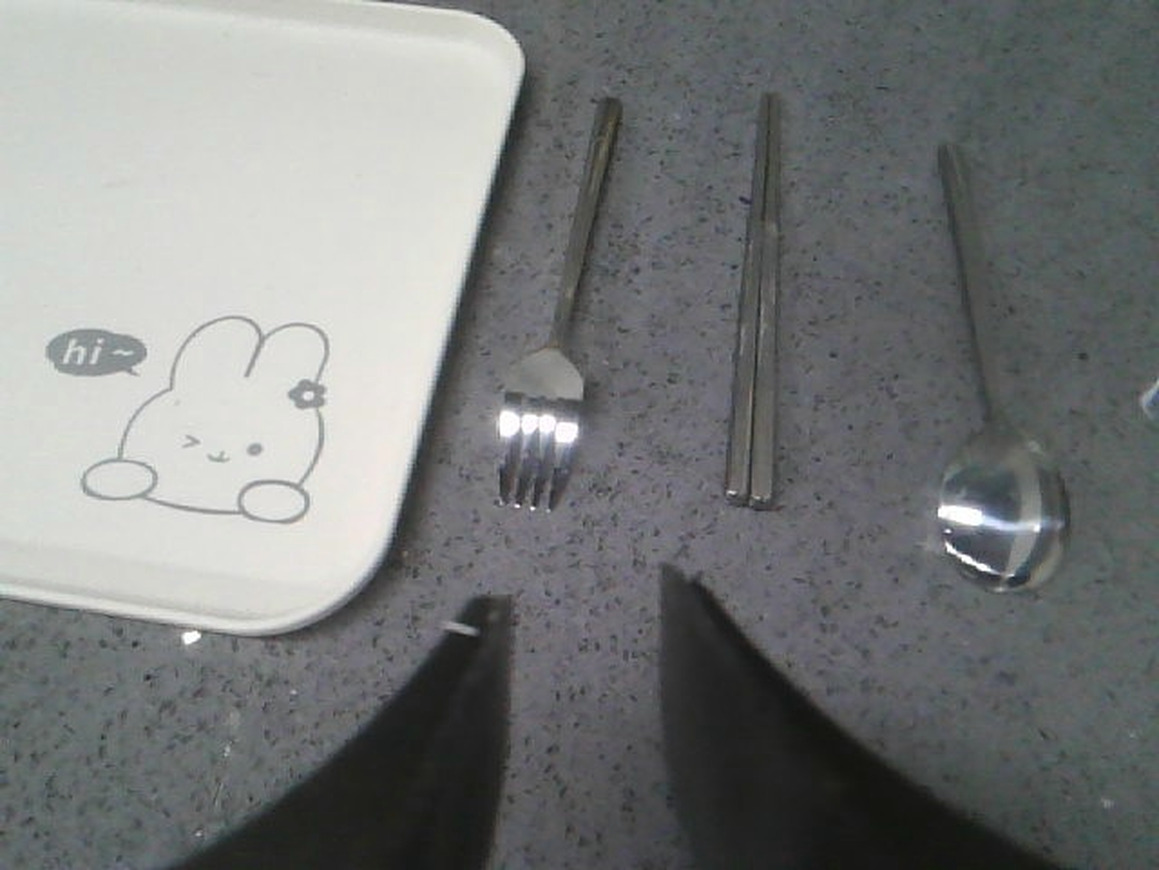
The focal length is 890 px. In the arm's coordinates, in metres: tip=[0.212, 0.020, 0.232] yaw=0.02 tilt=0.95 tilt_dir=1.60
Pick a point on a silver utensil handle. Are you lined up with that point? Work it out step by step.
Silver utensil handle: pixel (609, 109)
Where the gripper would land, going straight down: (607, 829)
Gap right in the image: about 0.008 m
Gap up in the image: about 0.260 m
Image right, in the arm's axes = (cos(yaw), sin(yaw)) = (cos(0.02), sin(0.02)) = (1.000, 0.020)
Image up, in the arm's axes = (-sin(yaw), cos(yaw)) = (-0.020, 1.000)
Move = gap right * image right + gap up * image up = 0.008 * (1.000, 0.020) + 0.260 * (-0.020, 1.000) = (0.003, 0.260) m
Goal = tip + move = (0.212, 0.020) + (0.003, 0.260) = (0.215, 0.280) m
Length of the move = sqrt(0.003^2 + 0.260^2) = 0.260 m
Lined up (within 0.02 m)? 0.260 >= 0.02, so no
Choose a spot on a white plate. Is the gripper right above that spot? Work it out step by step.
White plate: pixel (243, 185)
Where the gripper would land, going straight down: (607, 829)
Gap right in the image: about -0.129 m
Gap up in the image: about 0.218 m
Image right, in the arm's axes = (cos(yaw), sin(yaw)) = (cos(0.02), sin(0.02)) = (1.000, 0.020)
Image up, in the arm's axes = (-sin(yaw), cos(yaw)) = (-0.020, 1.000)
Move = gap right * image right + gap up * image up = -0.129 * (1.000, 0.020) + 0.218 * (-0.020, 1.000) = (-0.133, 0.215) m
Goal = tip + move = (0.212, 0.020) + (-0.133, 0.215) = (0.079, 0.235) m
Length of the move = sqrt((-0.133)^2 + 0.215^2) = 0.253 m
Lined up (within 0.02 m)? 0.253 >= 0.02, so no
